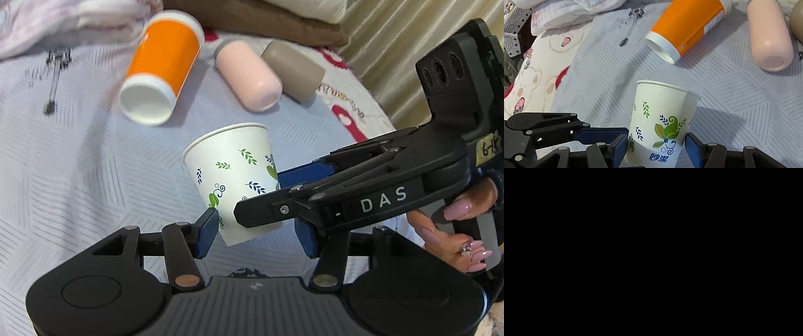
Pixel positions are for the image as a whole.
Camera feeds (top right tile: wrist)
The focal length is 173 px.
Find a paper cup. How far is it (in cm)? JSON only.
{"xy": [663, 123], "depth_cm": 12.9}
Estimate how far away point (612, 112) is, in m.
0.266
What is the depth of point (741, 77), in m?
0.210
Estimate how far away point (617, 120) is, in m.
0.257
